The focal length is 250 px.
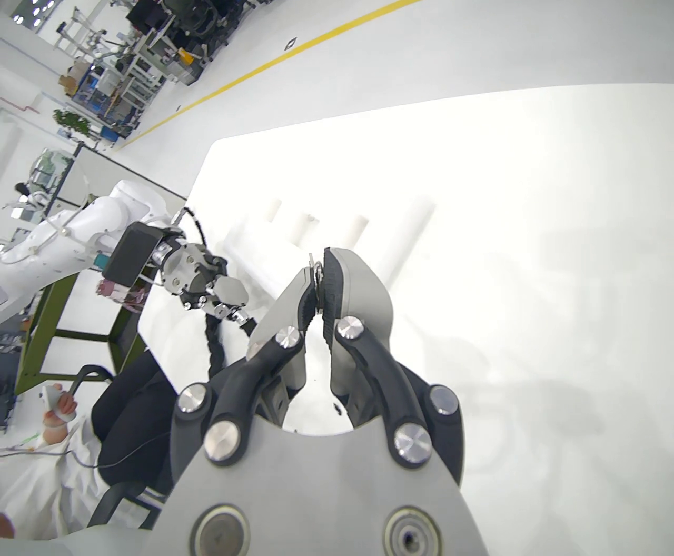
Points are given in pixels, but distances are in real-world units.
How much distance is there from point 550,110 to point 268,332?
0.35m

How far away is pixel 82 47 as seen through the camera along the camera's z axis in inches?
150.08

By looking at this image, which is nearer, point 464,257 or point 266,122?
point 464,257

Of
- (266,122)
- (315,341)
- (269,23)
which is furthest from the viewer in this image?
(269,23)

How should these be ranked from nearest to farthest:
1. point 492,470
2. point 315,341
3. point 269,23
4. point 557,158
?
point 492,470, point 557,158, point 315,341, point 269,23

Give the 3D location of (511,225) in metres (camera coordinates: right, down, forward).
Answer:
(0.180, -0.043, 0.236)

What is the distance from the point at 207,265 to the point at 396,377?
344 mm

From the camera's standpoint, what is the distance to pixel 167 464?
637mm

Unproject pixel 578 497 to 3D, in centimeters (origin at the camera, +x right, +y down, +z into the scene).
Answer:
(18.9, 17.1, 15.9)

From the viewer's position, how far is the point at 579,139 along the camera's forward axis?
21.6 cm

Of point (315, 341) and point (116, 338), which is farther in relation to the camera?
point (116, 338)

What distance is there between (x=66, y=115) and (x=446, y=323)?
7.16 metres

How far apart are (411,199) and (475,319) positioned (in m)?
0.14

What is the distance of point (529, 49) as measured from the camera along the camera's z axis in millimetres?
841

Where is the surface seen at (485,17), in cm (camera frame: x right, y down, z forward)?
(70.4, -111.4, 99.1)

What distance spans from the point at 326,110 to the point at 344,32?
0.68 meters

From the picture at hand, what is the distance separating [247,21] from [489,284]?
4.14 metres

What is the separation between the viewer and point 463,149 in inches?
11.15

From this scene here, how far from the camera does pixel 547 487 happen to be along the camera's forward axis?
173 millimetres

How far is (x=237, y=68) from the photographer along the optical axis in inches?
98.55

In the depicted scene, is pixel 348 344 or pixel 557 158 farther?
pixel 557 158

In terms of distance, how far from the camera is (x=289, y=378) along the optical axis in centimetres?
8.5

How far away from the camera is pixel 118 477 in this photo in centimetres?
58.1
